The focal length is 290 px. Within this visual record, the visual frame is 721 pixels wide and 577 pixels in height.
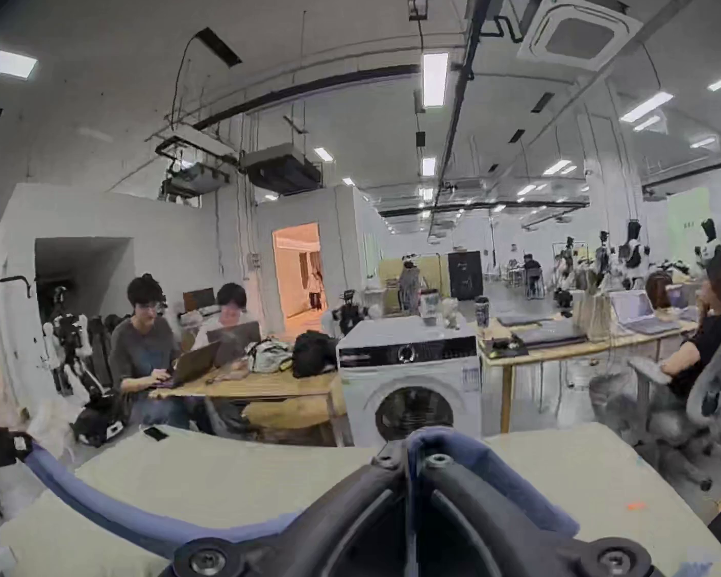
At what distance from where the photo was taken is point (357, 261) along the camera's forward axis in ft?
20.17

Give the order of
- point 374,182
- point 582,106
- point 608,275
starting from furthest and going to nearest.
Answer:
point 374,182, point 582,106, point 608,275

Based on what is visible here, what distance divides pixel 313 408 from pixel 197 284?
16.263ft

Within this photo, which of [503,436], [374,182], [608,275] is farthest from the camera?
[374,182]

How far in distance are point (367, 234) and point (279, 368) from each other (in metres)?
5.89

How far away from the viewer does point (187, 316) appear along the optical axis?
4605mm

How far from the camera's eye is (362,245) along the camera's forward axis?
6468 mm

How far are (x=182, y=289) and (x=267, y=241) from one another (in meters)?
2.12

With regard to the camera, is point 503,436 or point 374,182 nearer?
point 503,436

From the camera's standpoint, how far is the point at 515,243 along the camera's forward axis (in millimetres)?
7120

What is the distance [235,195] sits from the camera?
5.75 meters

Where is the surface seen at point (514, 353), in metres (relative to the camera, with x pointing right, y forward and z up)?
(0.626, 1.051, -0.263)

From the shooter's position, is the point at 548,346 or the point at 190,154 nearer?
the point at 548,346

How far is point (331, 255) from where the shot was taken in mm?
6164

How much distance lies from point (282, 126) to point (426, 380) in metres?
7.22

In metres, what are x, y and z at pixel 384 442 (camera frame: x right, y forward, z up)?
(0.090, 1.164, -0.682)

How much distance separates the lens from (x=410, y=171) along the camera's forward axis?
26.141 ft

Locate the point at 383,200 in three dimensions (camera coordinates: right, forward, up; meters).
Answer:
(0.600, 8.055, 2.521)

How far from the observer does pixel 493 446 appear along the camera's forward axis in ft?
2.47

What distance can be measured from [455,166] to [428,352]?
7.94 metres

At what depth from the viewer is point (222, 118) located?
3.51 m

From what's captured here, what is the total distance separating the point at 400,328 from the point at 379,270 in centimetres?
585.7
